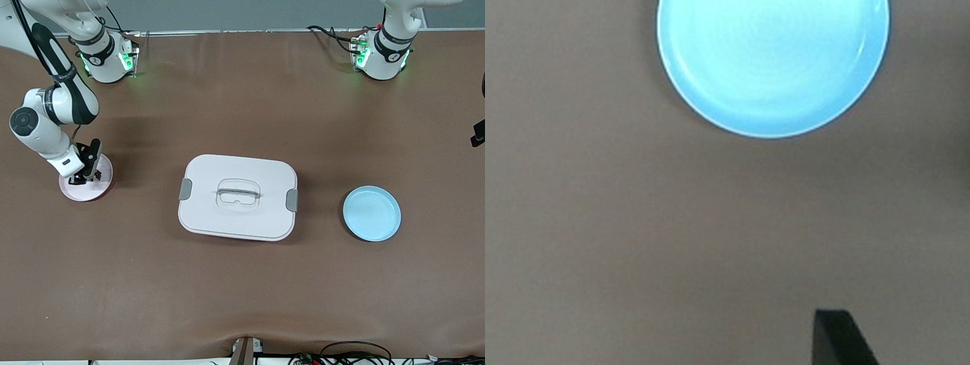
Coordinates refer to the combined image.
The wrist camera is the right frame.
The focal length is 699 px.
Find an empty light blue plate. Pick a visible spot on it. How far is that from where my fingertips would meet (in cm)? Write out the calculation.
Where the fingertips would meet: at (606, 348), depth ~ 16.4 cm
Empty light blue plate: at (774, 20), depth ~ 56.9 cm
Ahead = object depth - fingertip depth = 56.9 - 16.4 = 40.5 cm
Right of the fingertips ~ 11.2 cm
Down from the fingertips ~ -11.5 cm
Distance = sqrt(ahead**2 + right**2 + down**2) = sqrt(40.5**2 + 11.2**2 + (-11.5)**2) = 43.6 cm
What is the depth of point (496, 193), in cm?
59.8
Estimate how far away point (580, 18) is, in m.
0.574
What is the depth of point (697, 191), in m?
0.600
